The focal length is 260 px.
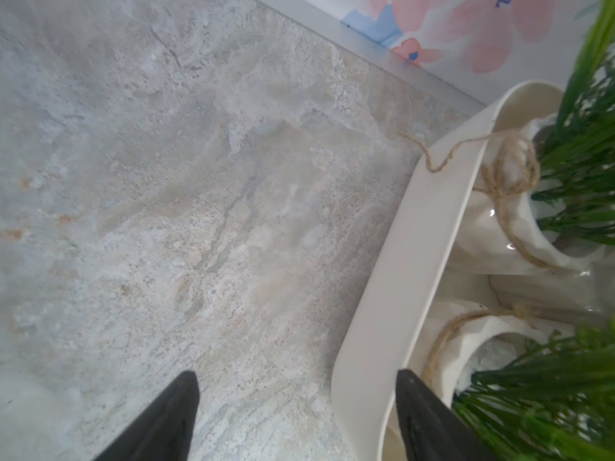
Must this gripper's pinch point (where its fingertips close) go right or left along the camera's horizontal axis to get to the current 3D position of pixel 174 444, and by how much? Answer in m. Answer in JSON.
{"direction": "left", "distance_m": 0.036}

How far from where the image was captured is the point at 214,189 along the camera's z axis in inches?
6.80

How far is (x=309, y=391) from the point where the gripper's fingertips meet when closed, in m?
0.102

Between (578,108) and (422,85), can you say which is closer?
(578,108)

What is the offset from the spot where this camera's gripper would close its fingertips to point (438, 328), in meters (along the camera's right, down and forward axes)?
(0.069, -0.005, 0.037)

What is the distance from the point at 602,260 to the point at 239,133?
230mm

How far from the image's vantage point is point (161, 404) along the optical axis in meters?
0.072

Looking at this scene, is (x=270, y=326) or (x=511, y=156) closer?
(x=511, y=156)

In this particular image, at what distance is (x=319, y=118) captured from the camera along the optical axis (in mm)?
202

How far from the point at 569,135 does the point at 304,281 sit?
16.3 centimetres

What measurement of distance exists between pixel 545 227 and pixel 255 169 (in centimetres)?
18.6

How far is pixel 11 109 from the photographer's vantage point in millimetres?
142

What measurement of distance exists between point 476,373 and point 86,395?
219 millimetres

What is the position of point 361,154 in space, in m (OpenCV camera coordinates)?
(0.043, -0.057, 0.210)

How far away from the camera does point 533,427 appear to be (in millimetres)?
117

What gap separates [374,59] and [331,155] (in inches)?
3.76

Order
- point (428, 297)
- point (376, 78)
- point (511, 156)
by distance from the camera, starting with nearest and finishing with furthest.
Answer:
point (428, 297) < point (511, 156) < point (376, 78)

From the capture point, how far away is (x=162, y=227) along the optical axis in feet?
0.528

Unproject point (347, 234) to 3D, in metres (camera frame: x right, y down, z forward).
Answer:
(0.030, 0.003, 0.200)

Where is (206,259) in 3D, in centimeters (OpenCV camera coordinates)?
(-6.7, 1.8, 16.7)

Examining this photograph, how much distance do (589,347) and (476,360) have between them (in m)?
0.046

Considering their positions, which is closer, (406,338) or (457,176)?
(406,338)

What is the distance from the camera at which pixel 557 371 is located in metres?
0.116

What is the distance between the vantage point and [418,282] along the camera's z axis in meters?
0.133

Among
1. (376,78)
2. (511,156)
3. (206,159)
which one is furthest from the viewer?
(376,78)

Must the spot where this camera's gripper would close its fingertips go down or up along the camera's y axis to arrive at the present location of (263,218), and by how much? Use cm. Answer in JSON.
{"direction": "up", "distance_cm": 6.0}

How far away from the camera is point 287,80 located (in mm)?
197
